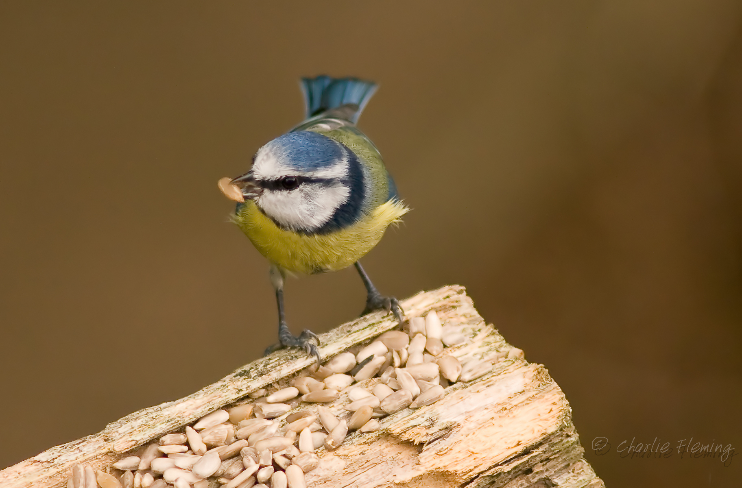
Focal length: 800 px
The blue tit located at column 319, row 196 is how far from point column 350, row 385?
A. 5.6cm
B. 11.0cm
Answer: A. 5.6cm
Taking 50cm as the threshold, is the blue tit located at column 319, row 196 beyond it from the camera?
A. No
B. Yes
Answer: A. No
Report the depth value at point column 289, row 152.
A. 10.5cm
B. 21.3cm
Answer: B. 21.3cm
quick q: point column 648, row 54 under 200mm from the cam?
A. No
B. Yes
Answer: A. No
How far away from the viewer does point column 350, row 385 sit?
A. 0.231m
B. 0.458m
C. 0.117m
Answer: A. 0.231m
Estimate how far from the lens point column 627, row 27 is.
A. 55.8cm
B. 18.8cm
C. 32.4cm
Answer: C. 32.4cm
